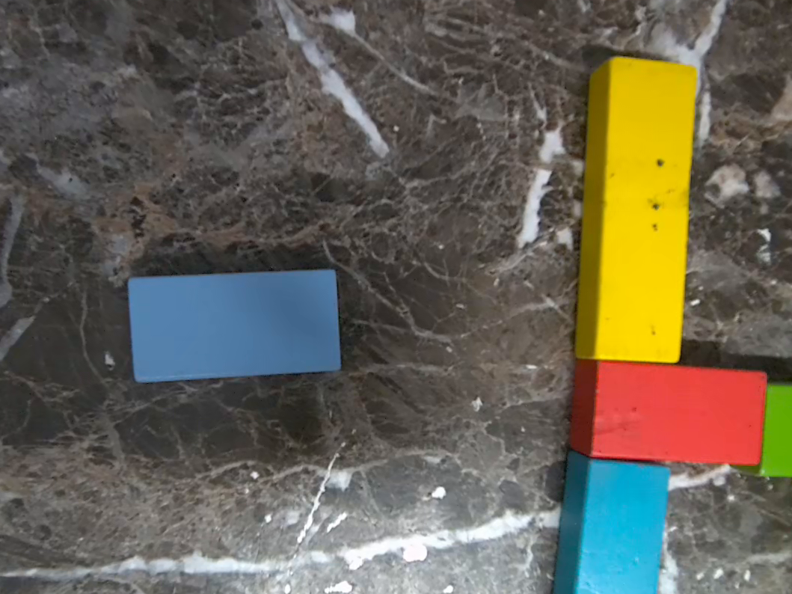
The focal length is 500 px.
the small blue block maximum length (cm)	6
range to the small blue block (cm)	15
